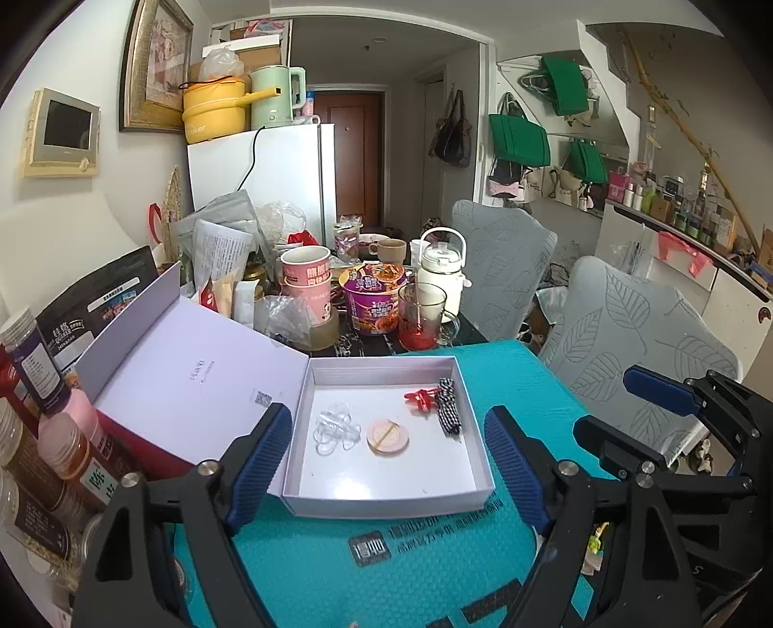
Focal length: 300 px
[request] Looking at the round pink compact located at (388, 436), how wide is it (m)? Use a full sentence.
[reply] Width-wise, the round pink compact located at (388, 436) comes in at 0.055 meters.
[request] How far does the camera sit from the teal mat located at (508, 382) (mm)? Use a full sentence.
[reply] The distance between the lens and the teal mat located at (508, 382) is 465 millimeters.
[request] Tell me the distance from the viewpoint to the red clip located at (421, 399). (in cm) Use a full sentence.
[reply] The range from the camera to the red clip located at (421, 399) is 40.9 centimeters.
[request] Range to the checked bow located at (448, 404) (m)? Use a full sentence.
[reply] Looking through the camera, the checked bow located at (448, 404) is about 0.400 meters away.
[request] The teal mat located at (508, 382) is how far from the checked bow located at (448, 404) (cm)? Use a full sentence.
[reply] The distance separating the checked bow located at (448, 404) and the teal mat located at (508, 382) is roughly 13.6 centimeters.
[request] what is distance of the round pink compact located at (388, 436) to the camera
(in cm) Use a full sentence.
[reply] From the lens, the round pink compact located at (388, 436) is about 36.9 centimeters away.
